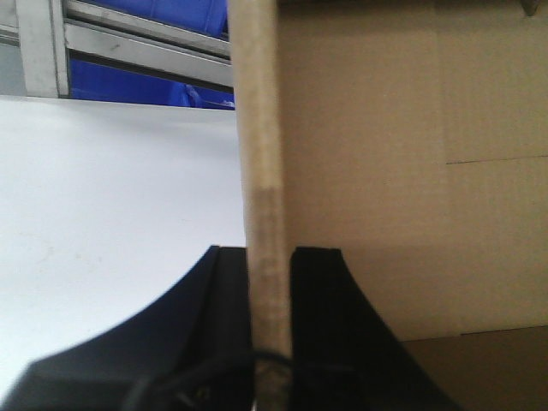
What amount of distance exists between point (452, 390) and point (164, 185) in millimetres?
395

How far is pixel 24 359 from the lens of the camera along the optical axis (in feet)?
1.075

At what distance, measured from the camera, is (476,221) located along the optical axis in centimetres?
30.9

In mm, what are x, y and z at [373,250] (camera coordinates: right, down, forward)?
(77, 45, 301)

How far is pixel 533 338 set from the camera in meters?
0.306

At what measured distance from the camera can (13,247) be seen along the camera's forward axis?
0.409 metres

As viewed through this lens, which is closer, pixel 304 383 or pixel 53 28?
pixel 304 383

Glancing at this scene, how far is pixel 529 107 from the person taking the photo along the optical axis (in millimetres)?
320

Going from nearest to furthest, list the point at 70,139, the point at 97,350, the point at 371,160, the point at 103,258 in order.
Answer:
the point at 97,350
the point at 371,160
the point at 103,258
the point at 70,139

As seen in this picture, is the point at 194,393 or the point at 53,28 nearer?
the point at 194,393

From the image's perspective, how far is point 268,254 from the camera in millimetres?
81

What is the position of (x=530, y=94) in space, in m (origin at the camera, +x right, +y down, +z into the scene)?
(0.199, -0.069, 0.320)

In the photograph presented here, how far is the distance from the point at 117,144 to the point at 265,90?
0.549m

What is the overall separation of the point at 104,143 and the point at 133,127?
6.4cm

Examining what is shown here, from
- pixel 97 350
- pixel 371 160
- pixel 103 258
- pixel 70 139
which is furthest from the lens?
pixel 70 139

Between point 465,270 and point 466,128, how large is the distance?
0.335ft

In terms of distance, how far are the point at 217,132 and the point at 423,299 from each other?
1.504 ft

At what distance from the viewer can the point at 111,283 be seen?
40.2cm

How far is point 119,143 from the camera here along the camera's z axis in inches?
23.32

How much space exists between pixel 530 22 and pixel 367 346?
1.101 feet

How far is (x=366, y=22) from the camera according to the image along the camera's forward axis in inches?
11.71

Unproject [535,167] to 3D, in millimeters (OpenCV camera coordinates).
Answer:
(203, -14, 320)

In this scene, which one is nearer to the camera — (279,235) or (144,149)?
(279,235)
